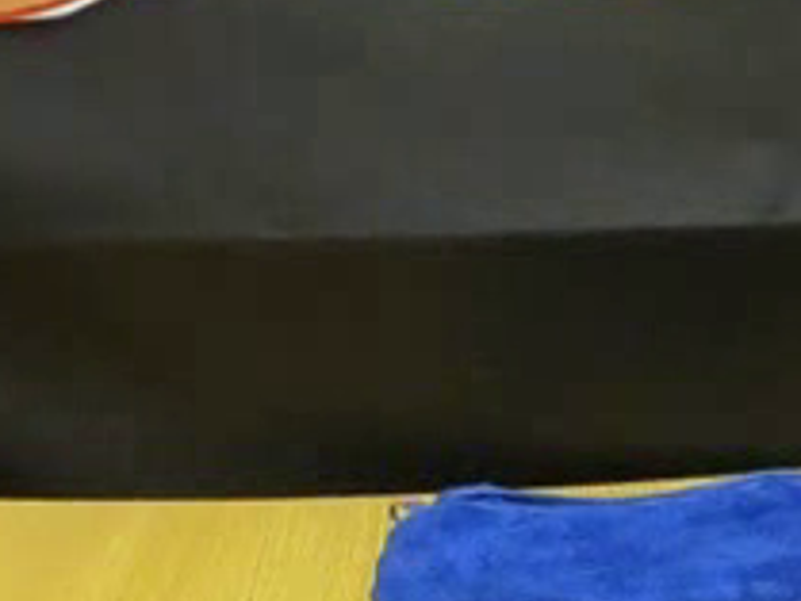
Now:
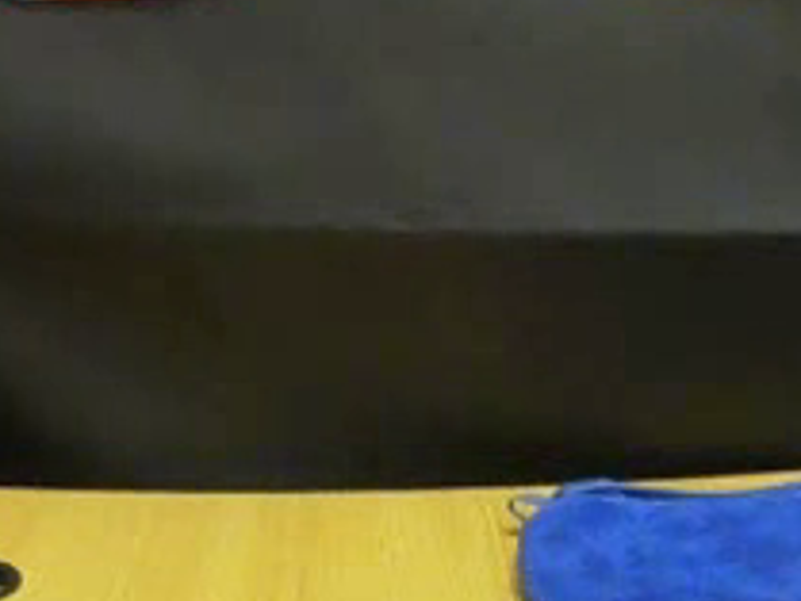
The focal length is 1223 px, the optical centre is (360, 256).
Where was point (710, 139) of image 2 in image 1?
[593, 134]
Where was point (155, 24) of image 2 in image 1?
[48, 47]
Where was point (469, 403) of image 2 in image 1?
[390, 410]
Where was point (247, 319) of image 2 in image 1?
[145, 330]
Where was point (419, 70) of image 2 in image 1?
[296, 79]
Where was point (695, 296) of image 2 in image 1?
[587, 296]
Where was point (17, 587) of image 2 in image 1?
out of view
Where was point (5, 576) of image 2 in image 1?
out of view
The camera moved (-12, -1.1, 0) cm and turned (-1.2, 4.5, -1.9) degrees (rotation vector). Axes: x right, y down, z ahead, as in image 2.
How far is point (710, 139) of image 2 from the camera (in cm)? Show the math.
Match in image 1: (593, 134)
Lens distortion: too large to triangulate
Depth ≈ 67.4 cm
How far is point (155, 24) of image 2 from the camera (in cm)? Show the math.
Match in image 1: (48, 47)
Lens distortion: too large to triangulate
Depth ≈ 69.4 cm
